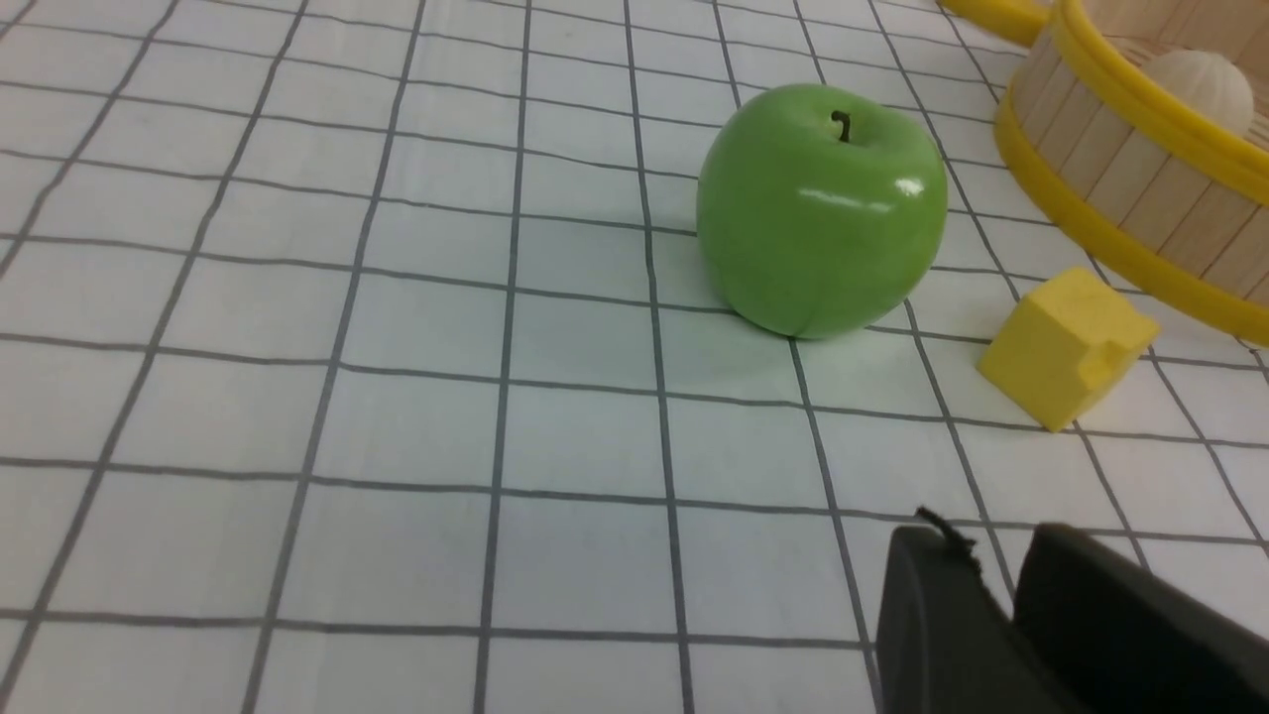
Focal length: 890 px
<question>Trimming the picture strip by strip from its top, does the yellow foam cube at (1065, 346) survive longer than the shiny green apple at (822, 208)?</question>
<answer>yes</answer>
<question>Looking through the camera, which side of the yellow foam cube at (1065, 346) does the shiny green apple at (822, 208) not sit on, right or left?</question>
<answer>right</answer>
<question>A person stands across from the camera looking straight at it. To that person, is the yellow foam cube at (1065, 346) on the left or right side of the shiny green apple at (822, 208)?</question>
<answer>left</answer>
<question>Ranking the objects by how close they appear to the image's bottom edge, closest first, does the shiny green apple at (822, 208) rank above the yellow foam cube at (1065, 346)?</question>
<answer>no</answer>
